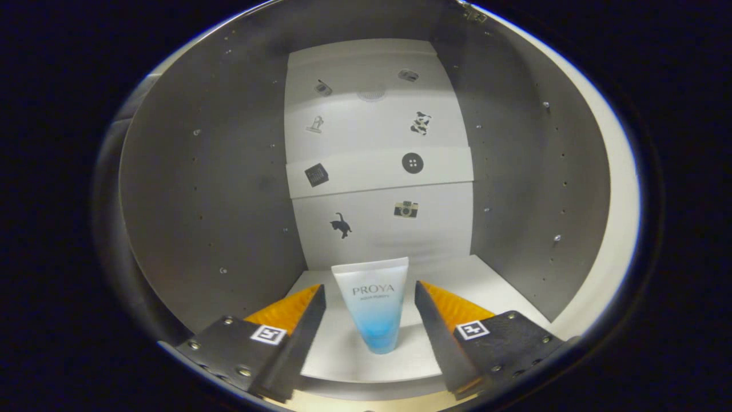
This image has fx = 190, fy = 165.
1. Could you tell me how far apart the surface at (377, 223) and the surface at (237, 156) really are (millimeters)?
Around 260 mm.
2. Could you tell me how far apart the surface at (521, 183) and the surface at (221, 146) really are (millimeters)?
Around 363 mm.
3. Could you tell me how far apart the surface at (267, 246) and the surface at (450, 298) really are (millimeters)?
Around 239 mm.
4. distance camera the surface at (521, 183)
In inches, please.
Depth: 6.9 in.
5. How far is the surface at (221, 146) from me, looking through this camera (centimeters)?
That's 14.9 cm.
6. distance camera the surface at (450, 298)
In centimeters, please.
It's about 11.1 cm away.
